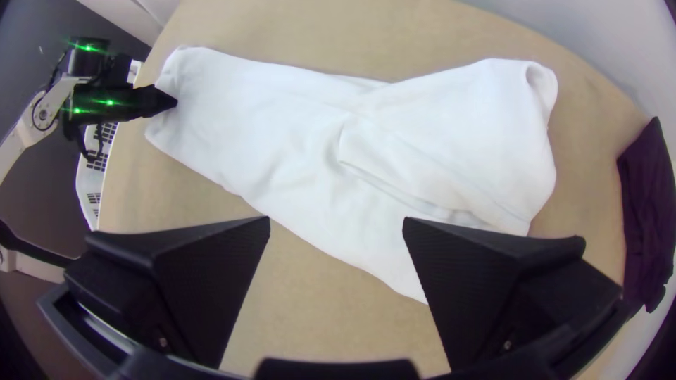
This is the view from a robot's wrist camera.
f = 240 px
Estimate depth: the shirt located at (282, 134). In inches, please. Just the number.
10.8
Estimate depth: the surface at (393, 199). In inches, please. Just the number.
8.9
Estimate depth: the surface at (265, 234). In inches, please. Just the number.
4.1
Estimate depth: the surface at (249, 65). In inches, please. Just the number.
12.3
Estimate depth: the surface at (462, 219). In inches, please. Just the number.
8.0
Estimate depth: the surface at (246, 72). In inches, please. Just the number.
12.3
